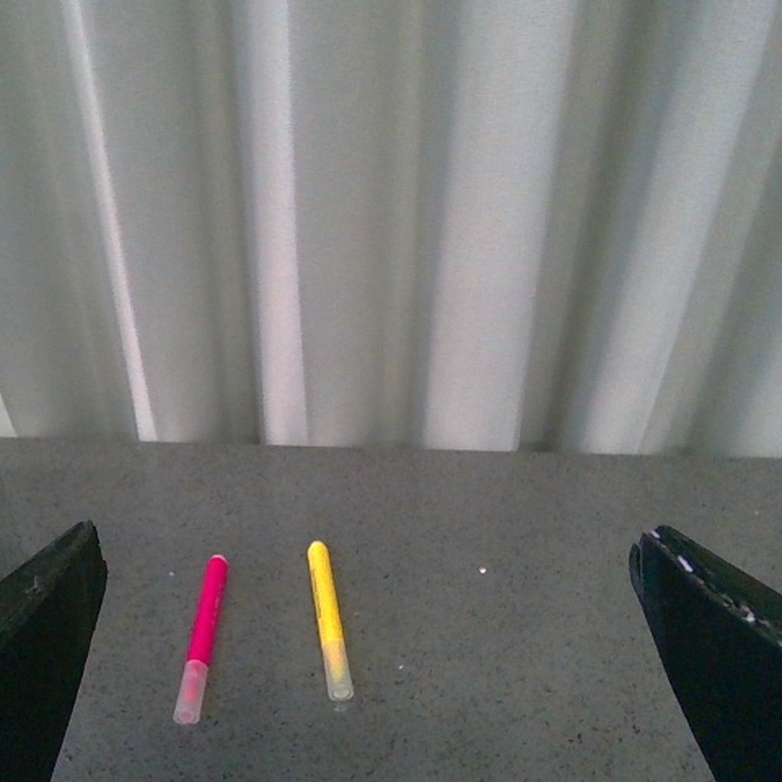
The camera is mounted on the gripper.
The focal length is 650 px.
Projected onto the approach axis, the distance from the fingertips to the pink pen comes to 223 mm.
Horizontally, the pink pen is offset from the gripper to the left.
The vertical component of the pink pen's offset from the gripper axis, in the wrist image, is 285 mm down.
